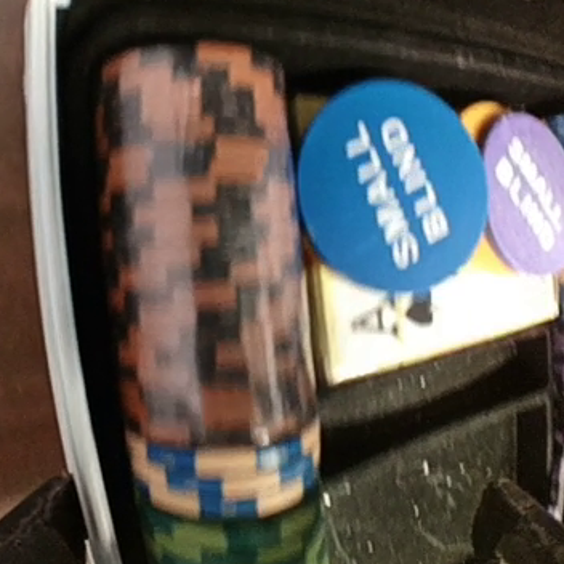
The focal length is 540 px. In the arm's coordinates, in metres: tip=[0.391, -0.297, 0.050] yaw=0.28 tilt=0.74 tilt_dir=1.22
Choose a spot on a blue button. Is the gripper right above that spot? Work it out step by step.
Blue button: pixel (391, 186)
Going straight down, the gripper lands at: (281, 514)
Error right in the picture: about 0.024 m
Error up in the picture: about 0.065 m
Picture right, in the arm's axes = (cos(yaw), sin(yaw)) = (cos(0.28), sin(0.28)) = (0.961, 0.276)
Picture up, in the arm's axes = (-sin(yaw), cos(yaw)) = (-0.276, 0.961)
Move = error right * picture right + error up * picture up = 0.024 * (0.961, 0.276) + 0.065 * (-0.276, 0.961) = (0.005, 0.069) m
New position = tip + move = (0.391, -0.297) + (0.005, 0.069) = (0.396, -0.228) m
Length of the move = sqrt(0.005^2 + 0.069^2) = 0.069 m
Lined up (within 0.02 m)? 0.069 >= 0.02, so no
